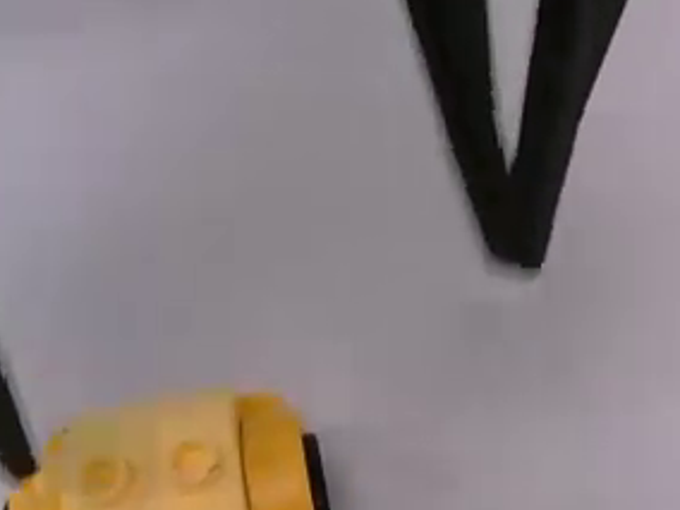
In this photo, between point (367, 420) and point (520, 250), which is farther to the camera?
point (367, 420)

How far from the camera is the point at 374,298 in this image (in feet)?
0.78

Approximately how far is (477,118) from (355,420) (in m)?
0.08

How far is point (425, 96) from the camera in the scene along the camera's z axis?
0.28m

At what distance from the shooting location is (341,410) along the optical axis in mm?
220

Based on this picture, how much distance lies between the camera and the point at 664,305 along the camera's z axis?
0.758 feet

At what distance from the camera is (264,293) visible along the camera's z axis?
9.49 inches

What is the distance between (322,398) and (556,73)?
0.10 m

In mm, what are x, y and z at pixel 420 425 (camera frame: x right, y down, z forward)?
(19, 40, 217)

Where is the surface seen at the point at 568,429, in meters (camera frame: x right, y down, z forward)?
(0.053, 0.041, 0.213)

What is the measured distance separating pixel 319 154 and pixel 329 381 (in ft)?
0.23

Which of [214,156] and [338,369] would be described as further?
[214,156]

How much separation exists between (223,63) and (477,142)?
0.410 feet

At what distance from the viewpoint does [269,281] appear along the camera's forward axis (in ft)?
0.80

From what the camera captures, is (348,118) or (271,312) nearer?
(271,312)

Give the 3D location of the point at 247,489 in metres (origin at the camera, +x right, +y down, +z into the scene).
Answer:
(-0.017, 0.043, 0.174)

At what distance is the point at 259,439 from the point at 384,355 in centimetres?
5.4

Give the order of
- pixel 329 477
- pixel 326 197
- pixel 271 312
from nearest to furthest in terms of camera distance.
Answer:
pixel 329 477, pixel 271 312, pixel 326 197

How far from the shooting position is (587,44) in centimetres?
15.8

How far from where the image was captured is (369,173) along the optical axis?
262mm

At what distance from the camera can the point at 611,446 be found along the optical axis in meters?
0.21

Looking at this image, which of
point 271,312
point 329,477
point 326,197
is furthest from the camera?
point 326,197

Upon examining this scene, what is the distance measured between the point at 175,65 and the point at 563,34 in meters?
0.16
